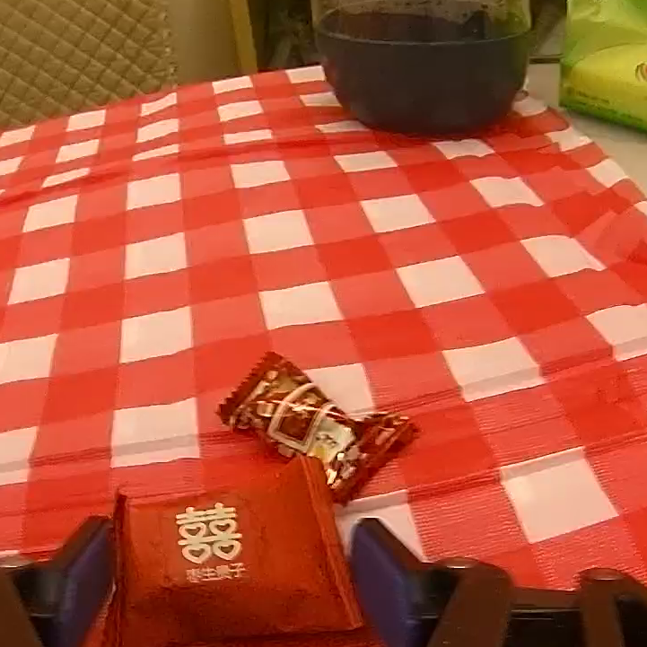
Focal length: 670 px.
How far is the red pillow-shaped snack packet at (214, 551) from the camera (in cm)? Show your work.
Real size ≈ 3.5 cm
Edges: (204, 493), (230, 638)
Size in pixels = √((230 − 204)² + (638 − 493)²) = 147 px
Distance from the camera = focal length × real size / size in pixels = 670 × 3.5 / 147 = 16.0 cm
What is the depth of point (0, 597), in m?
0.08
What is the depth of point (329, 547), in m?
0.15
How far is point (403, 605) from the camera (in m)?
0.09
